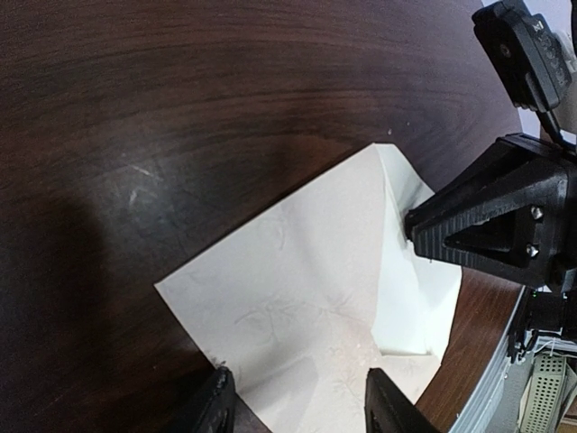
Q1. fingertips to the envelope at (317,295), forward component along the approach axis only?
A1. 1.3 in

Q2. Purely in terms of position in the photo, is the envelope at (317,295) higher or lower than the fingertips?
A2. higher

